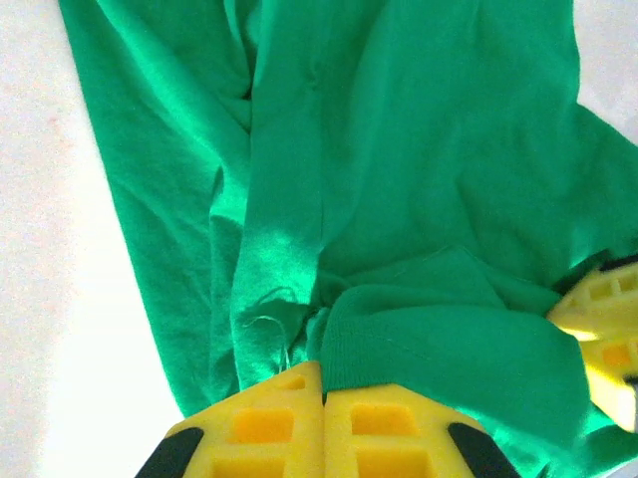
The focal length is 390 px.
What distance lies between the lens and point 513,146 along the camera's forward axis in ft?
0.731

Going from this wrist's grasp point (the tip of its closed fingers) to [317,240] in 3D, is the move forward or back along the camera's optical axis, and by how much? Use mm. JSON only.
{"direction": "forward", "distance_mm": 69}

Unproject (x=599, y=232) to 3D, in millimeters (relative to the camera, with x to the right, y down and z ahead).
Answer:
(152, -3, 210)

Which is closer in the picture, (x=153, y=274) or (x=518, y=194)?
(x=153, y=274)

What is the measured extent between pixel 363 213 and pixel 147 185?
0.334ft

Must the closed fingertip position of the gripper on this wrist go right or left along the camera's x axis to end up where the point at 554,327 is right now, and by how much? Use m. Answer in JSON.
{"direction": "right", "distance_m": 0.104}

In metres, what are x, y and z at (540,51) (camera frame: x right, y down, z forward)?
(0.132, -0.112, 0.231)

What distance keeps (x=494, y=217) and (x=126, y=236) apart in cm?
18.6

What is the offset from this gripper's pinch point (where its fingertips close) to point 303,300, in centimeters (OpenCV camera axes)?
(-0.8, -1.0, 6.5)

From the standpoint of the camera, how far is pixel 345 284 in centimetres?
16.8

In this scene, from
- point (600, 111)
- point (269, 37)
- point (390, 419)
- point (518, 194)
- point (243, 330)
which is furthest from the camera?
point (600, 111)

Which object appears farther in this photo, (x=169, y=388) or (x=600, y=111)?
(x=600, y=111)

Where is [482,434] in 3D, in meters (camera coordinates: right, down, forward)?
(0.025, 0.031, 0.061)

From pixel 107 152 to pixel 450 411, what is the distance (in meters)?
0.178

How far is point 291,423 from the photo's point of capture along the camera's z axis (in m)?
0.069

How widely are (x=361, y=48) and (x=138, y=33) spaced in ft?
0.345

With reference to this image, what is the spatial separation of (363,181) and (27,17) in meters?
0.170

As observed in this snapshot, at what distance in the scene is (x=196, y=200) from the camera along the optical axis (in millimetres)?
188

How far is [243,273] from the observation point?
156mm

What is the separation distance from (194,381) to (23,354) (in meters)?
0.074

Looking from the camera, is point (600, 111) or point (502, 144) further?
point (600, 111)

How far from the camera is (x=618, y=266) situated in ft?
0.618

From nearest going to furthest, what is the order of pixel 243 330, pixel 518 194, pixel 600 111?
pixel 243 330
pixel 518 194
pixel 600 111

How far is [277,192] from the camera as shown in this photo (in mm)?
164

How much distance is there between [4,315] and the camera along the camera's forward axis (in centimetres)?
16.8

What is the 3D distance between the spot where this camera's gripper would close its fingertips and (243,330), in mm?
70

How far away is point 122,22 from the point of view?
170mm
